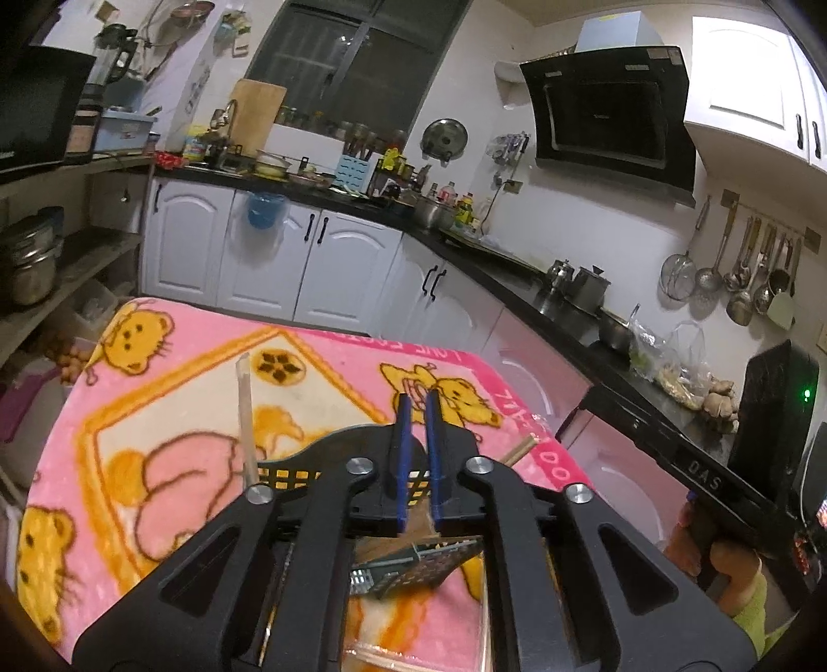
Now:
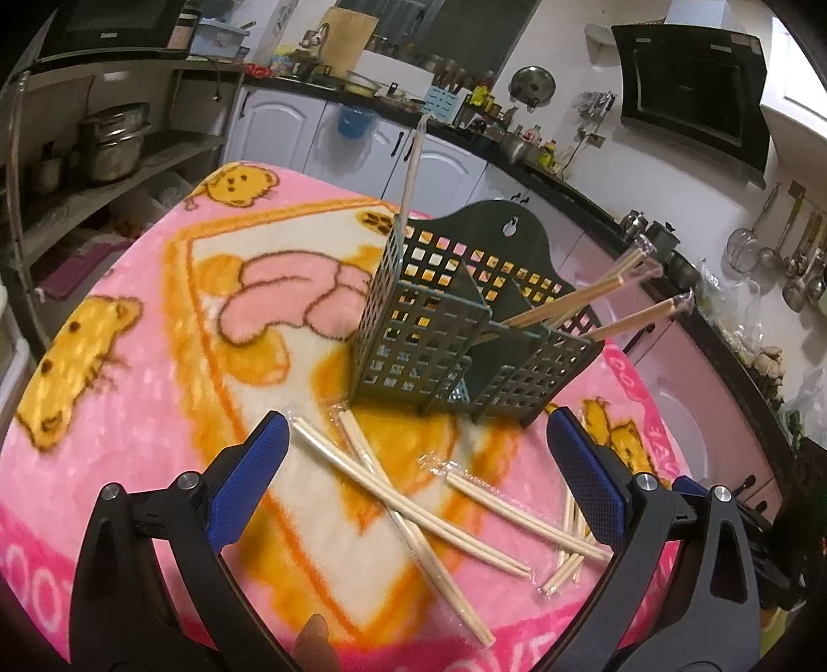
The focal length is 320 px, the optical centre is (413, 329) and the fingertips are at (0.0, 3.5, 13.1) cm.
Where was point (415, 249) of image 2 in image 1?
[277, 483]
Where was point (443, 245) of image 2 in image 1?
[303, 476]
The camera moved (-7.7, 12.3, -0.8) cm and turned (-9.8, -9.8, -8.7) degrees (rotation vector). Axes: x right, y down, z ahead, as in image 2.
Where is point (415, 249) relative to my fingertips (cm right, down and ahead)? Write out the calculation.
In image 1: (277, 483)
Lens distortion: too large to triangulate
Depth by eye ≈ 23.9 cm
Right of the camera = (x - centre x) * depth / focal length = (415 - 413) * 23.9 / 320 = 0.1 cm
Down from the camera = (y - centre y) * depth / focal length = (249 - 329) * 23.9 / 320 = -6.0 cm
Offset = (right, down, depth) - fingertips = (0.1, -6.0, 23.9) - (0.0, 3.5, 13.1) = (0.1, -9.5, 10.8) cm
Between the fingers? no
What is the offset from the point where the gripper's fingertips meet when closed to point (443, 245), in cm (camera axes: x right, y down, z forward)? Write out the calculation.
In image 1: (303, 476)
Lens distortion: too large to triangulate
Depth by eye ≈ 24.0 cm
Right of the camera ≈ 2.4 cm
Down from the camera ≈ -6.4 cm
Offset = (right, down, depth) - fingertips = (2.4, -6.4, 24.0) - (0.0, 3.5, 13.1) = (2.4, -9.9, 10.9) cm
Between the fingers? no
